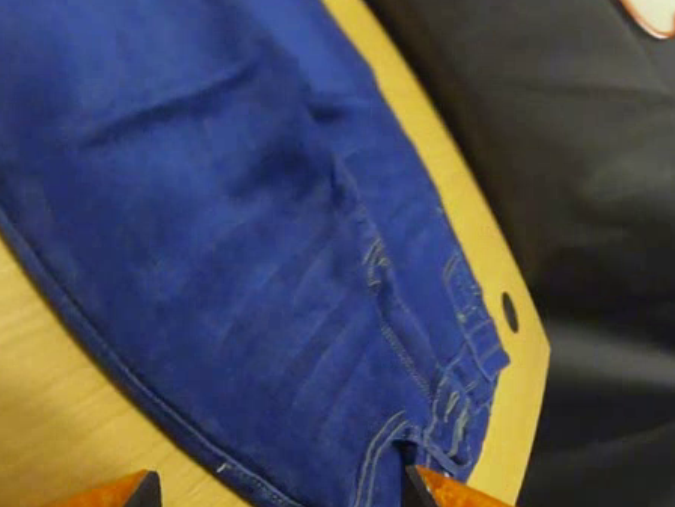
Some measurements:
pixel (553, 225) camera distance	0.644 meters
more remote of pixel (416, 150) and pixel (308, 290)	pixel (416, 150)
camera-to-pixel (238, 30) distance	0.281 meters
